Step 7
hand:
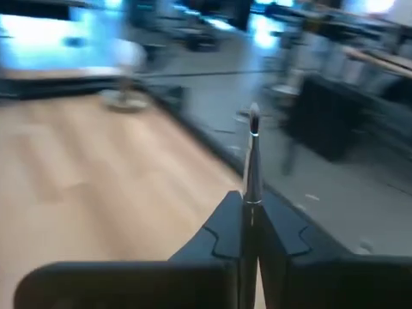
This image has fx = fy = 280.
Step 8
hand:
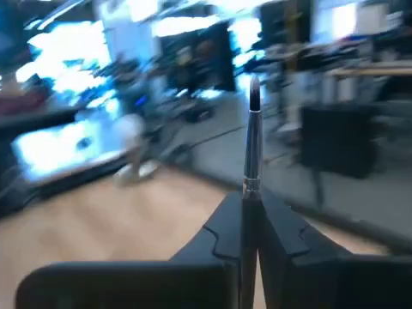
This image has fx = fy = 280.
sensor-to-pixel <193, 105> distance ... 14.7 feet
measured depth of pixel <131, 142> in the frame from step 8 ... 2.2 feet
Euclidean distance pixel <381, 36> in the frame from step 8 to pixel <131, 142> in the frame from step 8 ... 9.3 feet
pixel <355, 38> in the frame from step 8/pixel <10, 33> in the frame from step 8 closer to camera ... pixel <10, 33> in the frame from step 8
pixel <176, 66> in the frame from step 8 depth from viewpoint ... 14.0 feet
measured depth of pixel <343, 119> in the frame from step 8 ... 7.1 feet
